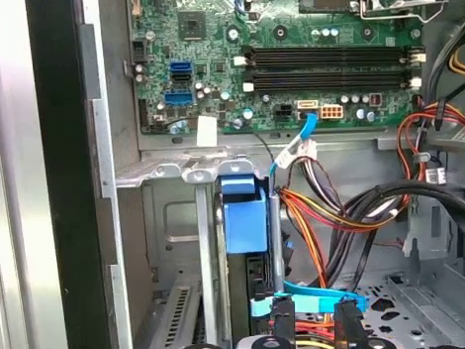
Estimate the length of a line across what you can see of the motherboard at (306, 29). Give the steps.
Real size ≈ 24.8 cm
Opposite edges: (131, 33), (420, 28)
Size in pixels = sqrt((420 - 131)^2 + (33 - 28)^2) = 289 px
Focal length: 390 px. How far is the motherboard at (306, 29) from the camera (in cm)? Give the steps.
Distance = focal length * real size / size in pixels = 390 * 24.8 / 289 = 33.5 cm
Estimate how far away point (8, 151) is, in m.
0.33
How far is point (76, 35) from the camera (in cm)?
16.7
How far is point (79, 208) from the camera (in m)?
0.17
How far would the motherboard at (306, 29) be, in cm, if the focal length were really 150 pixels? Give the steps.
Distance = focal length * real size / size in pixels = 150 * 24.8 / 289 = 12.9 cm
